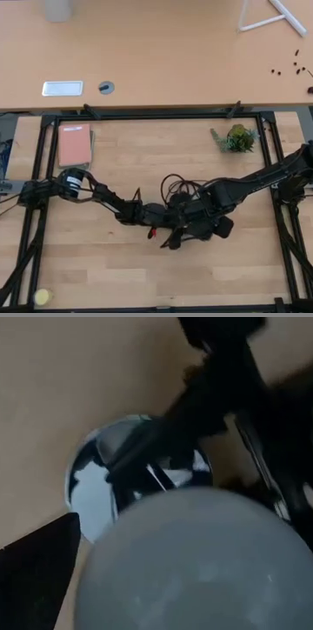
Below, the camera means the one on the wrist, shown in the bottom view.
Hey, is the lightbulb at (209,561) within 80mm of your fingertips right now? Yes.
